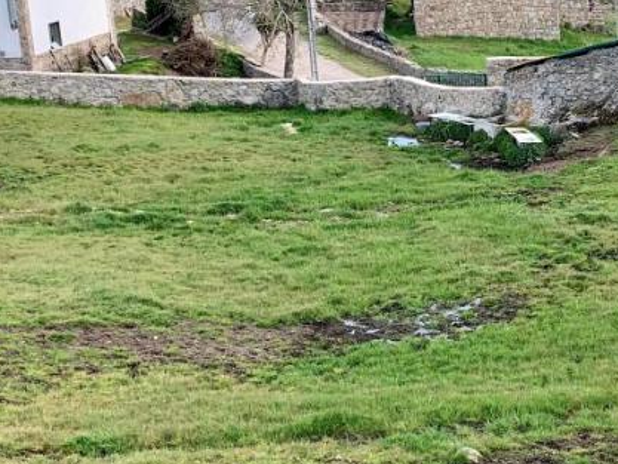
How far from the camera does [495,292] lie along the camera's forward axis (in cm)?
1694

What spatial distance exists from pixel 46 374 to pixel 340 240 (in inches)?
264

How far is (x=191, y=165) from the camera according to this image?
27.0 metres

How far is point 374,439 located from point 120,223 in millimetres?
12068

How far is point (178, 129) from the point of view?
1215 inches

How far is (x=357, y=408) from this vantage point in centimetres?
1228

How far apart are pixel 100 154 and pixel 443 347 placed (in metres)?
14.9

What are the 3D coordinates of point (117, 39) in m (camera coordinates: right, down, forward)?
(-6.67, -6.88, 47.15)

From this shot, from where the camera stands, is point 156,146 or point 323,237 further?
point 156,146

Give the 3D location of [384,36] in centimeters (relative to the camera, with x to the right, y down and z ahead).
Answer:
(316, -820, 5383)

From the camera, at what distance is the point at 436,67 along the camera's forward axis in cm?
4535

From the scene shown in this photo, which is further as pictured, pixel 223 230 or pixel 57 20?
pixel 57 20

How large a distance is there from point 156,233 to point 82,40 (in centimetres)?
2175

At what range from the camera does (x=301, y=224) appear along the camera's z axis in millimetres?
22004

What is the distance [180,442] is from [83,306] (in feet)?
18.7

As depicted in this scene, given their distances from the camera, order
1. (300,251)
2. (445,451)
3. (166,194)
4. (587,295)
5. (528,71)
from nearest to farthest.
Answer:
(445,451), (587,295), (300,251), (166,194), (528,71)

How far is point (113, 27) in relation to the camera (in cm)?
4462

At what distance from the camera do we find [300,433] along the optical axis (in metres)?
11.8

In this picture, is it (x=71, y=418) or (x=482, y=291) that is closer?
(x=71, y=418)

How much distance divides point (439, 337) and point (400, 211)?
7349 millimetres

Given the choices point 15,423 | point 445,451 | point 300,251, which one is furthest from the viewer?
point 300,251

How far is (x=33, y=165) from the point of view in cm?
2749

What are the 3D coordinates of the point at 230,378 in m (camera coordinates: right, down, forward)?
(-0.82, 1.59, 14.38)
